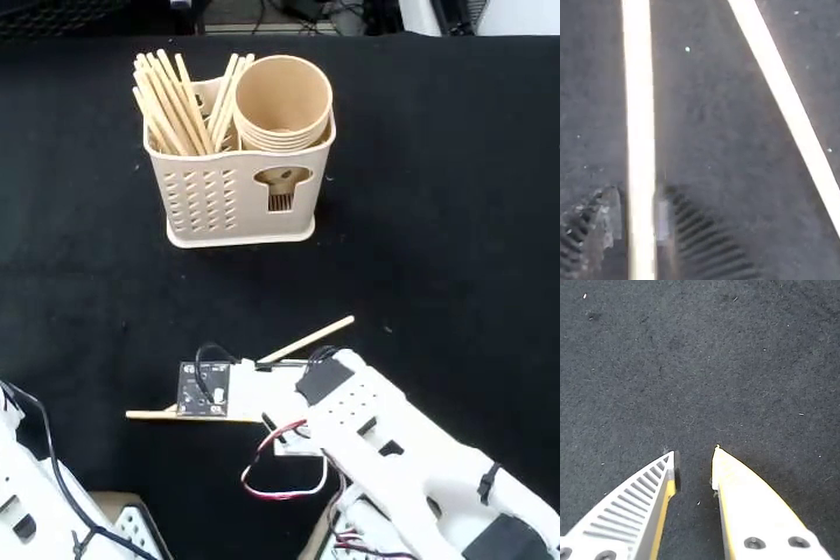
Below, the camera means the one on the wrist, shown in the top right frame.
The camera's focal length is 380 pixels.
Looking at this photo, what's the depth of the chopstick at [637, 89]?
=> Approx. 106 mm.
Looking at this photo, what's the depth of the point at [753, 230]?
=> Approx. 137 mm.
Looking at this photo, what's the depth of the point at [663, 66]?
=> Approx. 105 mm.
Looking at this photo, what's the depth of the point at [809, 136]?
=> Approx. 125 mm.
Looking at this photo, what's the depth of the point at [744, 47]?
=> Approx. 108 mm.
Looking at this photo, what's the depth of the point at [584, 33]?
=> Approx. 97 mm.
